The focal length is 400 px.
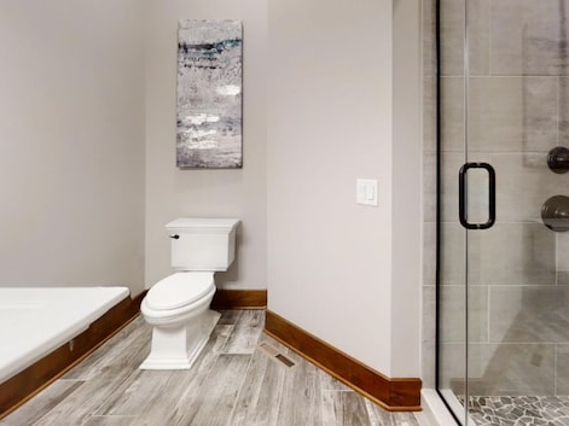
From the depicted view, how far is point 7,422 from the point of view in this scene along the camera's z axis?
1.79m

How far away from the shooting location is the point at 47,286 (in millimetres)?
1395

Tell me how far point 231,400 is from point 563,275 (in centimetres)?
156

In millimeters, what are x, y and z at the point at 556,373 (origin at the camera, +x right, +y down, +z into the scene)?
(1064, 629, 1466)

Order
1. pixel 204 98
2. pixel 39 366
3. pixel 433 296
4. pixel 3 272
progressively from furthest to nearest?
pixel 204 98
pixel 39 366
pixel 433 296
pixel 3 272

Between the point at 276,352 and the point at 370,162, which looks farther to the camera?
the point at 276,352

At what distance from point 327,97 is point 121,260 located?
1.80 meters

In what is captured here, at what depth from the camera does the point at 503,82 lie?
1566 mm

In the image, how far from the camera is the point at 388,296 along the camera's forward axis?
1805 millimetres

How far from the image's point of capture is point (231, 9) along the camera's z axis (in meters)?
3.25

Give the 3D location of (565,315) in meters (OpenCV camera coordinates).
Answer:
(1.10, 0.40, 1.47)

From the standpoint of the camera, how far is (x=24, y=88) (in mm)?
1547

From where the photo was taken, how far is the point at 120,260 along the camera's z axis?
9.21ft

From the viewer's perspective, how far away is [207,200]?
10.9 feet

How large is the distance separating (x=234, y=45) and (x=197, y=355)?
235 cm

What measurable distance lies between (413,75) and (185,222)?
1969 millimetres

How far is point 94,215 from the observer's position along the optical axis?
2.26 m

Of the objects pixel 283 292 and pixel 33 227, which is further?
pixel 283 292

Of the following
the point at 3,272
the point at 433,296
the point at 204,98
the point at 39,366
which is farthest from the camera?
the point at 204,98

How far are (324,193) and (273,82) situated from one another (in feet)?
3.04

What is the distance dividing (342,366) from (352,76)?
4.94ft

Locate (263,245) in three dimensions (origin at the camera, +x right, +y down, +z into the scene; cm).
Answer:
(-16, 27, 330)

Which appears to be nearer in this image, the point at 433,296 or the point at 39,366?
the point at 433,296
